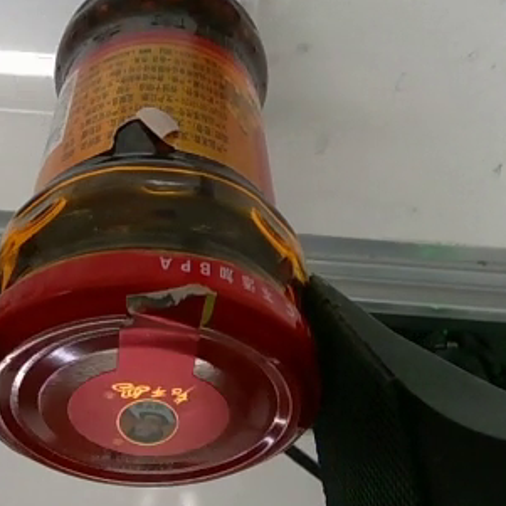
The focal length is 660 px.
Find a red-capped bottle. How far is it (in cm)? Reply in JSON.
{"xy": [143, 357], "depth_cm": 10.8}
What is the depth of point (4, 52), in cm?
31.1
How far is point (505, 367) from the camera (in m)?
0.402
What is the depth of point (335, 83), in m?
0.318
